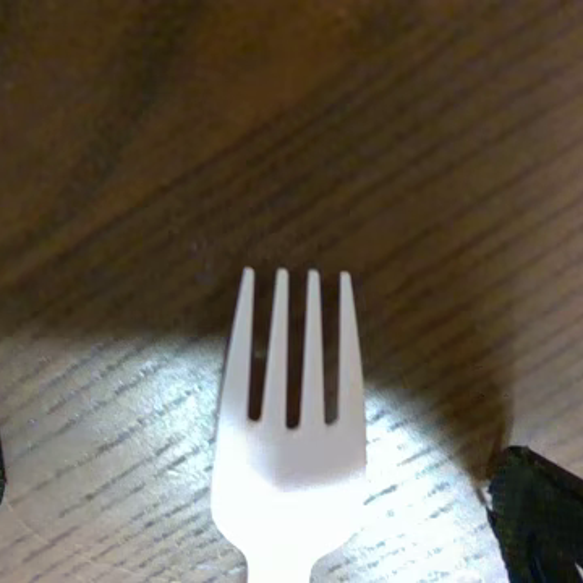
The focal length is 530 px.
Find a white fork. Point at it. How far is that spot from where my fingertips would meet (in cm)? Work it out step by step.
Where the fingertips would meet: pixel (240, 482), depth ≈ 9.5 cm
White fork: pixel (287, 486), depth ≈ 8.8 cm
Ahead = object depth − fingertip depth = 8.8 − 9.5 = -0.7 cm
Right of the fingertips ≈ 0.8 cm
Down from the fingertips ≈ -0.2 cm
Total distance = √(ahead² + right² + down²) = √((-0.7)² + 0.8² + (-0.2)²) = 1.1 cm
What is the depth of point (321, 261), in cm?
8.4
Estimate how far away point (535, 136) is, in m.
0.08
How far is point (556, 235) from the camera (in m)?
0.08
